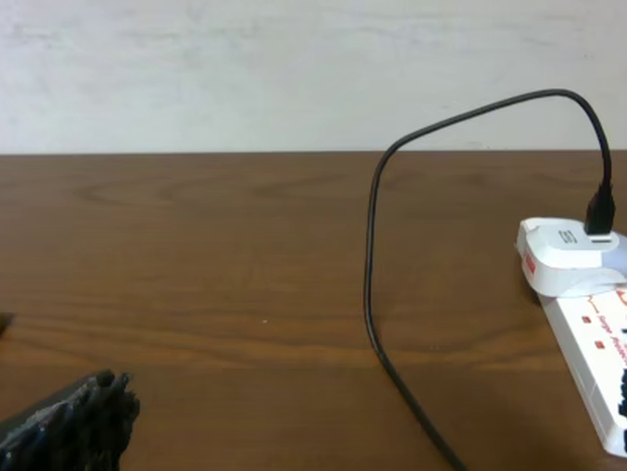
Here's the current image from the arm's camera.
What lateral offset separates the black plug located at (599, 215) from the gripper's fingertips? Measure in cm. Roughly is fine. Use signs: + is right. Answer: 15
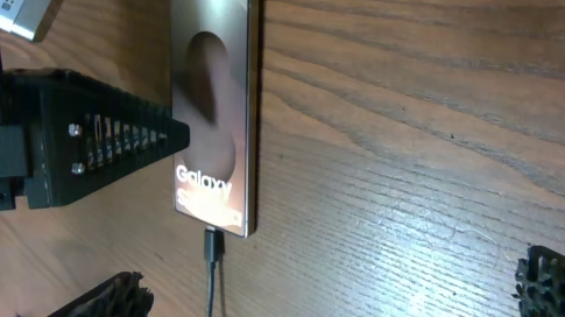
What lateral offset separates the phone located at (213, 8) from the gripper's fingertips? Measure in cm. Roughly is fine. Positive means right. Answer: -7
